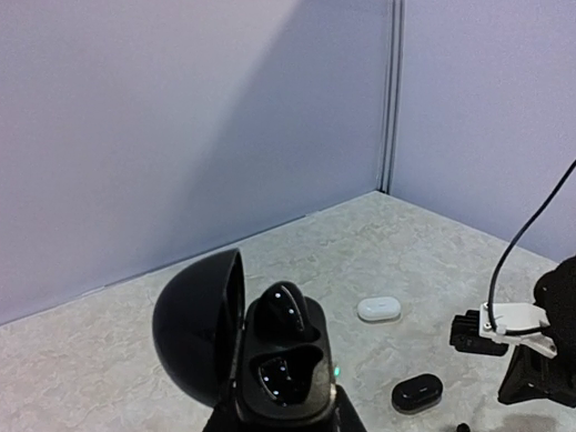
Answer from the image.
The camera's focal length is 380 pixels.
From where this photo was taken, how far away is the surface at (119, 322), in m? 0.518 m
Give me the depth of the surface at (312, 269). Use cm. 66.9 cm
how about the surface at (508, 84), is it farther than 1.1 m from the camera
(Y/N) N
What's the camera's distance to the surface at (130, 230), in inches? 24.2 in
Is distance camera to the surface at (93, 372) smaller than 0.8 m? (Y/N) Y
